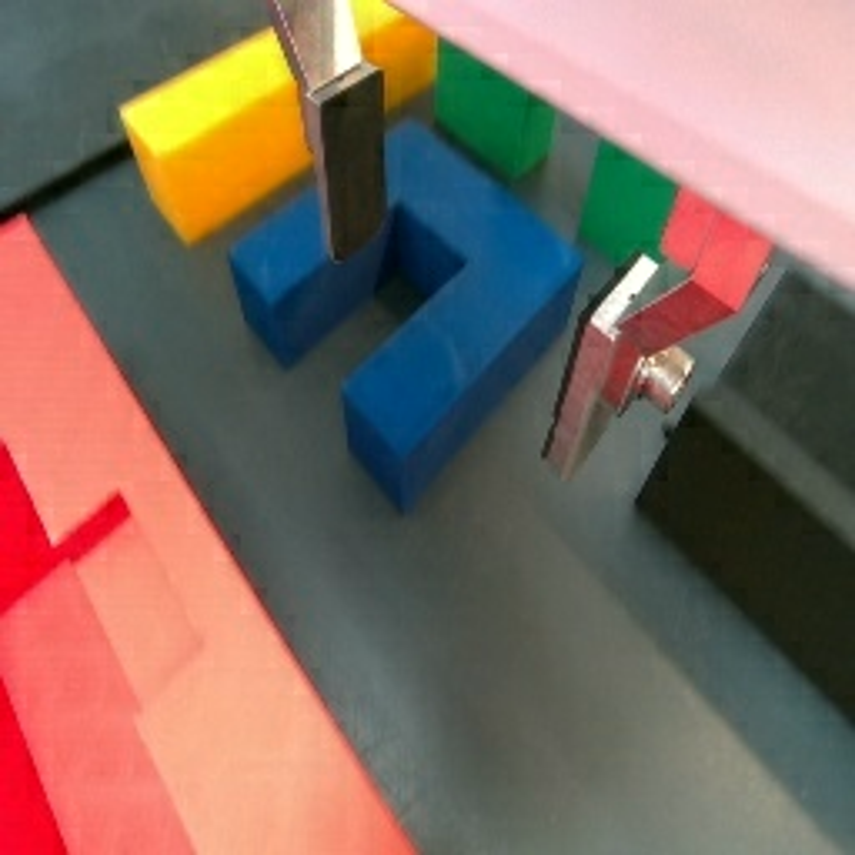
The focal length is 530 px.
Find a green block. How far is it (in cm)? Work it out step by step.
Pixel: (509, 128)
Endpoints: (438, 82), (546, 154)
Size in pixels = sqrt((546 - 438)^2 + (154 - 82)^2) = 130 px
Real size ≈ 6.5 cm
Depth = focal length * real size / size in pixels = 530 * 6.5 / 130 = 26.5 cm
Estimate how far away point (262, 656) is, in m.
0.114
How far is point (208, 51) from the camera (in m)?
0.288
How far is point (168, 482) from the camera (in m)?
0.132
